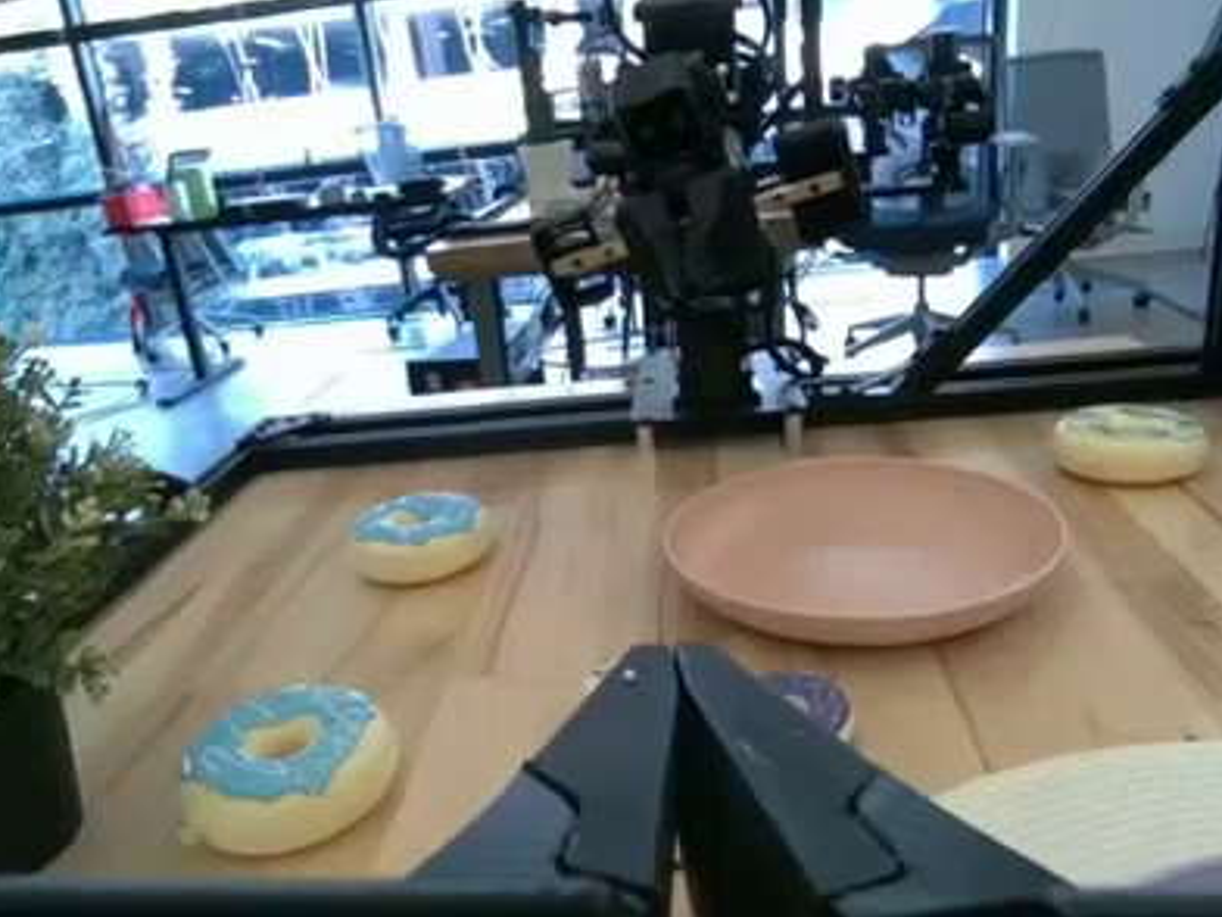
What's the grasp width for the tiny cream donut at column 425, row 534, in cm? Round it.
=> 7 cm
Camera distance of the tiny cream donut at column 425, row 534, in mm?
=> 564 mm
